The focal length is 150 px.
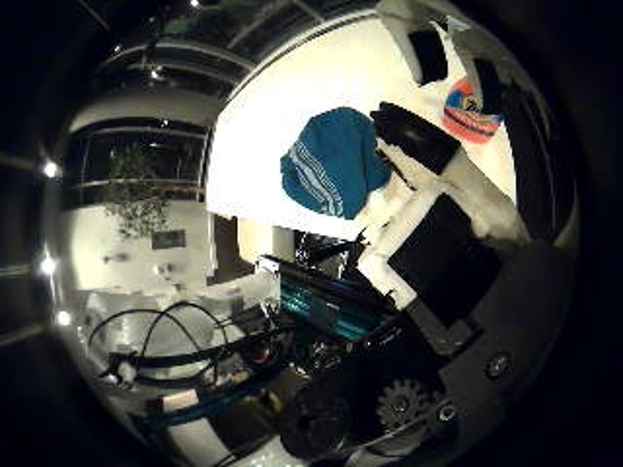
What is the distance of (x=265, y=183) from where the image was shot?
0.572 metres

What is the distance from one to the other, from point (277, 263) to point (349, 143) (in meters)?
0.394

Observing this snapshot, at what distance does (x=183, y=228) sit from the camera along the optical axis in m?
2.421

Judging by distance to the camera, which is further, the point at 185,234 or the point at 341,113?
the point at 185,234

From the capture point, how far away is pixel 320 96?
14.99 inches

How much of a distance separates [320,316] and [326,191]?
33.1 centimetres

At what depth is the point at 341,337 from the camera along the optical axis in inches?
13.58

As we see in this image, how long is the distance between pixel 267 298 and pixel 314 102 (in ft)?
2.213

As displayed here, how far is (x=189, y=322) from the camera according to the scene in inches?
9.43

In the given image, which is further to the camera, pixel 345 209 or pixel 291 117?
pixel 291 117

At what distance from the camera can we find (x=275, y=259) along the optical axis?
492 millimetres

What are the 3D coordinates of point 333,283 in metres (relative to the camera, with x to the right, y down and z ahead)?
(0.057, 0.136, 0.366)

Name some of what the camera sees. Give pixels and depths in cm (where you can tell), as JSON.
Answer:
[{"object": "cloth", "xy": [333, 162], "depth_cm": 29.8}, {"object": "bottle", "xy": [466, 109]}]

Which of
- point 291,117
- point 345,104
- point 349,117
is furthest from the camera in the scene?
point 291,117

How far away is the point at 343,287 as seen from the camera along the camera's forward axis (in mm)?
348

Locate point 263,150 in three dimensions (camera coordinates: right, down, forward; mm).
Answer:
(-200, -334, 570)

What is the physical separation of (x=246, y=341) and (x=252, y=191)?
1.906 ft

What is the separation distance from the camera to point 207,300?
1.032ft
